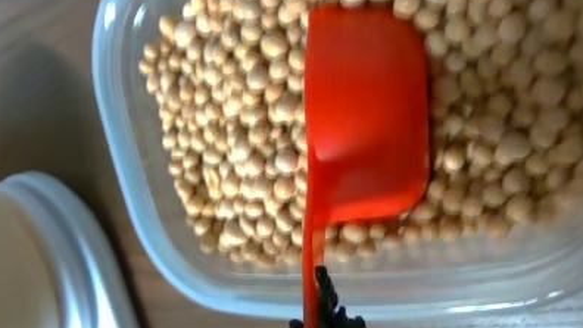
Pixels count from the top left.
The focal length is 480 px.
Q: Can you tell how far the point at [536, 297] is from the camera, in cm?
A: I'd say 10.0 cm.
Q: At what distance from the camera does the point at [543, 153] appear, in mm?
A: Looks like 107 mm.
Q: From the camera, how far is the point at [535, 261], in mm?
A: Close to 103 mm.
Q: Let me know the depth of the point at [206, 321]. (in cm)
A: Close to 27.5 cm.
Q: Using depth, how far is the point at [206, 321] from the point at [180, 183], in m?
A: Straight line: 0.134 m.
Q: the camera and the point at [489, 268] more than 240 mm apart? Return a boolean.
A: False
